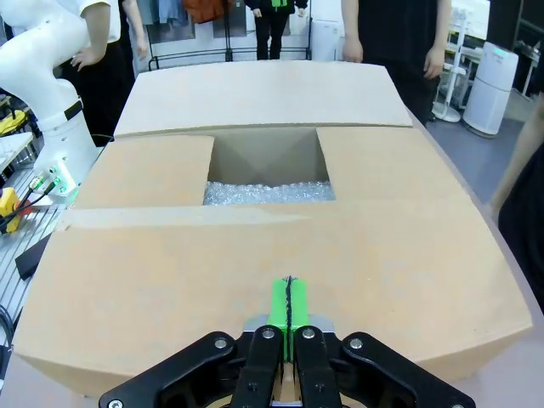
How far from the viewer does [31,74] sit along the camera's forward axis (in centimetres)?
40.8

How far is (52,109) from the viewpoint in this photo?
0.497m

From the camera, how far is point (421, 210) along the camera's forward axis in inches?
8.06

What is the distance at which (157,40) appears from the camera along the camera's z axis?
132.54 inches

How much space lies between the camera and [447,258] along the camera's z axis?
0.570ft

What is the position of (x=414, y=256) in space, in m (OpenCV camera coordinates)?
(0.088, 0.028, 0.177)

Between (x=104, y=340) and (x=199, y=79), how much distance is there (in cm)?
31.3

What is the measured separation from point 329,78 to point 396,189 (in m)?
0.189

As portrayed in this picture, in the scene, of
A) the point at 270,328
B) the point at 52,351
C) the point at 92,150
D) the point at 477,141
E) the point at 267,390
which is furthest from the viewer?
the point at 477,141

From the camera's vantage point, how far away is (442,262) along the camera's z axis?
172 millimetres

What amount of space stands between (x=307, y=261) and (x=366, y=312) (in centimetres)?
4.6

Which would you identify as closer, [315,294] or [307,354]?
[307,354]

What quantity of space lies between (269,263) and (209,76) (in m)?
0.276

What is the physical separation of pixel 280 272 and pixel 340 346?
78 millimetres

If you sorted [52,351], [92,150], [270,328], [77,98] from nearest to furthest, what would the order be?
[270,328] < [52,351] < [77,98] < [92,150]

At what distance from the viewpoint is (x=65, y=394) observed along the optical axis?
19.7 centimetres

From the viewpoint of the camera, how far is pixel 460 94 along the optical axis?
257.0cm

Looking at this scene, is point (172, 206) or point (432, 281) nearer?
point (432, 281)

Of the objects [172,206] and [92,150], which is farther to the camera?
[92,150]

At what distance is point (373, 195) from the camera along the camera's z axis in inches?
9.16

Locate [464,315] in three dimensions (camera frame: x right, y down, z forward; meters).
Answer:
(0.109, 0.060, 0.144)

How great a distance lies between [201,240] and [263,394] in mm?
126

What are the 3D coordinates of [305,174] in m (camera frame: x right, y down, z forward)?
(0.038, -0.043, 0.354)
